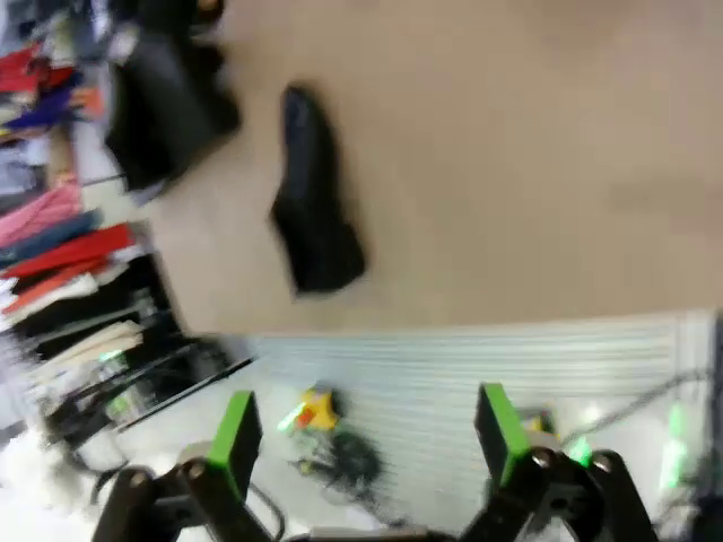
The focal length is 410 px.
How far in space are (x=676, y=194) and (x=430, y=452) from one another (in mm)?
681

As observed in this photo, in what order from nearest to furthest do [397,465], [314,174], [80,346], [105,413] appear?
[314,174]
[105,413]
[397,465]
[80,346]

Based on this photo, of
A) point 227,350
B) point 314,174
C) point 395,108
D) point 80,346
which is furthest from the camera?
point 227,350

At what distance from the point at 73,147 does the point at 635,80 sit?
6.18 m

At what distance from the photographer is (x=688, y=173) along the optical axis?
0.869 ft

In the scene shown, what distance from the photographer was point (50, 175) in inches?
168.57

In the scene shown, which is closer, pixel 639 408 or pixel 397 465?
pixel 639 408

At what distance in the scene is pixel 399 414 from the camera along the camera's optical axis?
81.1cm

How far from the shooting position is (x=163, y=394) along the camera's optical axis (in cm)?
313.1

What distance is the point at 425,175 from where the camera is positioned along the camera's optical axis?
445 mm

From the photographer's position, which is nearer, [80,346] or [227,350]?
[80,346]

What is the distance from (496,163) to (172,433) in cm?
115.4

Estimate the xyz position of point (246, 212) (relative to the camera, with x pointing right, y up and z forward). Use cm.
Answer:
(-19.8, 11.2, 68.7)

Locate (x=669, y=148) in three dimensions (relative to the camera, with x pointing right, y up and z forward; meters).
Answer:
(0.265, 0.111, 0.270)

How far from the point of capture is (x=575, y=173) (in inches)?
13.26

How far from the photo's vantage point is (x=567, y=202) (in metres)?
0.35

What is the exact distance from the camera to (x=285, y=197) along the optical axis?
47.1cm

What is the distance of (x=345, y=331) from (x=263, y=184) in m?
0.27

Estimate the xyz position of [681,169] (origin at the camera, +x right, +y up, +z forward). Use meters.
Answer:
(0.276, 0.093, 0.268)

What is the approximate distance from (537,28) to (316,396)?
0.82 m

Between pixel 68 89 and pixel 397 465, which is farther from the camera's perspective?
pixel 68 89

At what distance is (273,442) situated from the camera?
950mm

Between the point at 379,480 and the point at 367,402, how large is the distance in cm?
24.4
